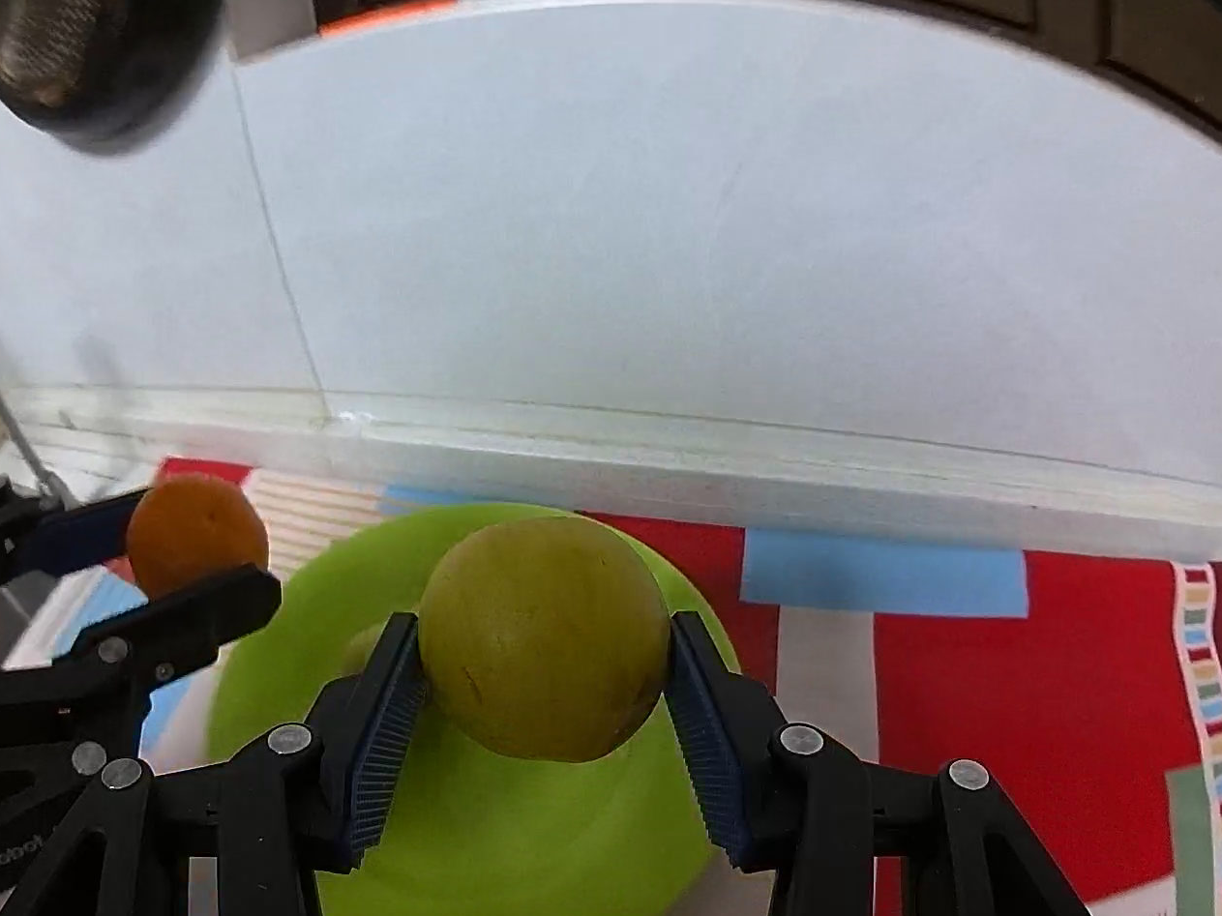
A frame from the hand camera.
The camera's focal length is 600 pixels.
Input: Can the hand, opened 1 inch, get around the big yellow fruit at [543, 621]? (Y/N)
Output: N
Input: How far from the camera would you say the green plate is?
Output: 6.9 inches
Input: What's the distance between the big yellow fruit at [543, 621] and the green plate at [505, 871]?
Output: 5.6 inches
